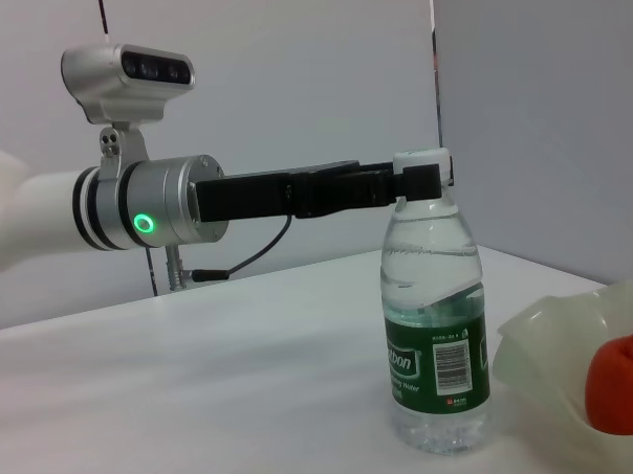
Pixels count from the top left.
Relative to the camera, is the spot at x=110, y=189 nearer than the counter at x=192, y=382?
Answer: yes
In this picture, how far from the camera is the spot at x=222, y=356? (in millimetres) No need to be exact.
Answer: about 571 millimetres
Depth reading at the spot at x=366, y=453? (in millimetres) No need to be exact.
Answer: about 389 millimetres
